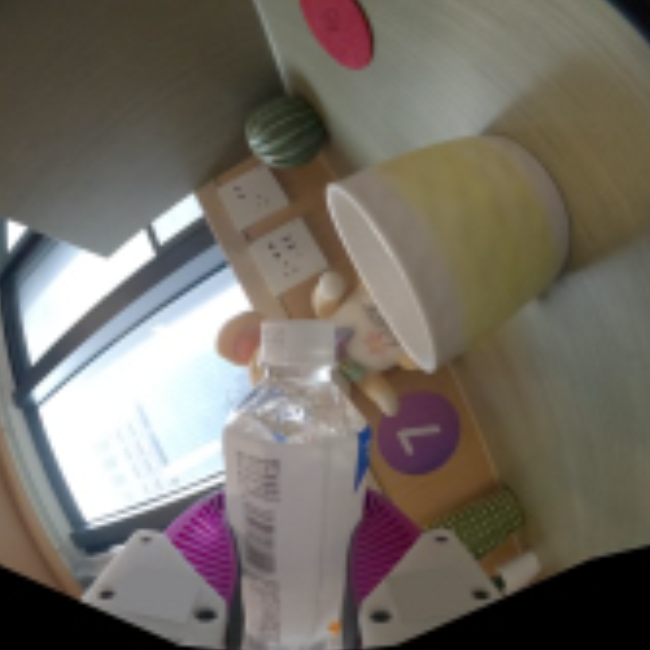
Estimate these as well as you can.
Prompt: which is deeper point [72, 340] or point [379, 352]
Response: Point [72, 340], by depth.

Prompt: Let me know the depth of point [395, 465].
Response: 0.432 metres from the camera.

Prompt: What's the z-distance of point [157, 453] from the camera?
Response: That's 1.135 metres.

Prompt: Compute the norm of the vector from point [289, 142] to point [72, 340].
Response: They're about 1.237 metres apart.

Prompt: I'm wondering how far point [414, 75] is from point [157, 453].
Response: Looks like 1.364 metres.

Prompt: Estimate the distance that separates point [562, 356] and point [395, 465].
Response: Roughly 0.323 metres.

